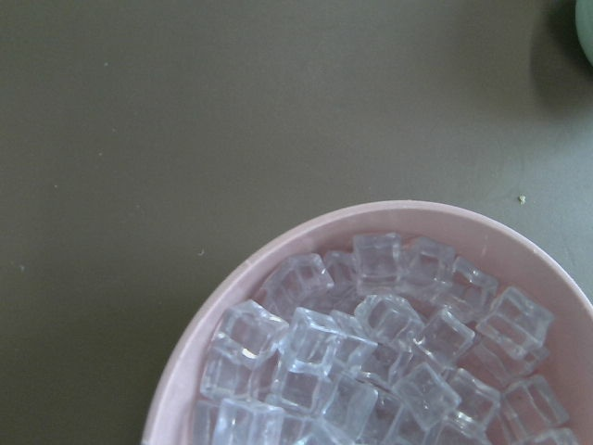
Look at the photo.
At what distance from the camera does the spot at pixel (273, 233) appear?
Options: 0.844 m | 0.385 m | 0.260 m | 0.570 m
0.260 m
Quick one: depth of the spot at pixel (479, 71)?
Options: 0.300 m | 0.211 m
0.300 m
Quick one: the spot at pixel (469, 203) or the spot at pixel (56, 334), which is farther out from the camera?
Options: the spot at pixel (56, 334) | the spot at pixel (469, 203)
the spot at pixel (469, 203)
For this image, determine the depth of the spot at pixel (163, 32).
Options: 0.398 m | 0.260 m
0.260 m
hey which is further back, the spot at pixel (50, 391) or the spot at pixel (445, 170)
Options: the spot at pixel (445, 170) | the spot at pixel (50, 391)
the spot at pixel (445, 170)
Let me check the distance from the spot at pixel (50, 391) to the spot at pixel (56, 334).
0.030 m
